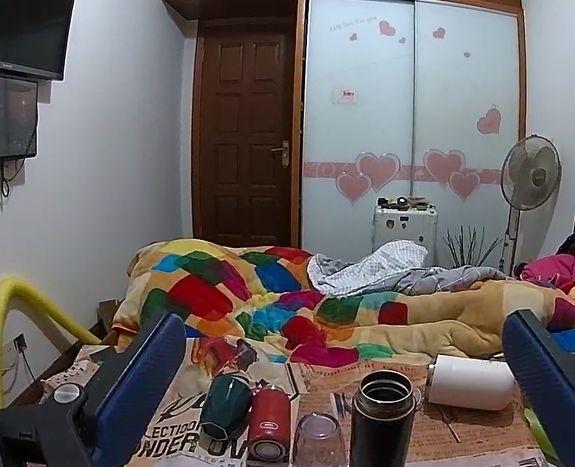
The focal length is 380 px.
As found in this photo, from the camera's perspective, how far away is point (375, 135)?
231.2cm

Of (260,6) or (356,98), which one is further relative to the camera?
(260,6)

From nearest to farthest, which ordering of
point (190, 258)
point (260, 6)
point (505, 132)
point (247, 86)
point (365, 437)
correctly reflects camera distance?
1. point (365, 437)
2. point (190, 258)
3. point (505, 132)
4. point (260, 6)
5. point (247, 86)

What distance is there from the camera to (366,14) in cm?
213.5

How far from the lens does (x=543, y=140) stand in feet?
5.534

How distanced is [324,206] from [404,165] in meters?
0.586

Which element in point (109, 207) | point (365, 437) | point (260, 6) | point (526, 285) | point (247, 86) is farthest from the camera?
point (247, 86)

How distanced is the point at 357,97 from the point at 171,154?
1518 mm

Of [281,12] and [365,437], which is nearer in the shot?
[365,437]

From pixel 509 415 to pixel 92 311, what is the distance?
1898mm

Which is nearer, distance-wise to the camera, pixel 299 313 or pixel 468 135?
pixel 299 313

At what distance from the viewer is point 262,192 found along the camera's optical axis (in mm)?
3073

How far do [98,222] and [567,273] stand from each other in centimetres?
227.9

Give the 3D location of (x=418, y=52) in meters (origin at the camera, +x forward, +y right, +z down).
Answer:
(2.146, 0.816, -1.168)

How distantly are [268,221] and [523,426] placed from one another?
108.00 inches

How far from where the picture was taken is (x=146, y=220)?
8.244ft

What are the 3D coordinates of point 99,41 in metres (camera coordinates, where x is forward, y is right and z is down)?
(1.640, -1.030, -0.968)

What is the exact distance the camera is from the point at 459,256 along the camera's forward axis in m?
2.358

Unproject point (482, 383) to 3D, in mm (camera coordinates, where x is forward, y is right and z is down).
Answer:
(497, 289, 238)

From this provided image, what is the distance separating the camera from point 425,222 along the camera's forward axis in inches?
80.57

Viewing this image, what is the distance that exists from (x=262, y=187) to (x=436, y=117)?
1.475 m

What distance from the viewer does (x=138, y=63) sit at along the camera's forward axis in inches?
84.19

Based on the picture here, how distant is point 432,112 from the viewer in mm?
2225
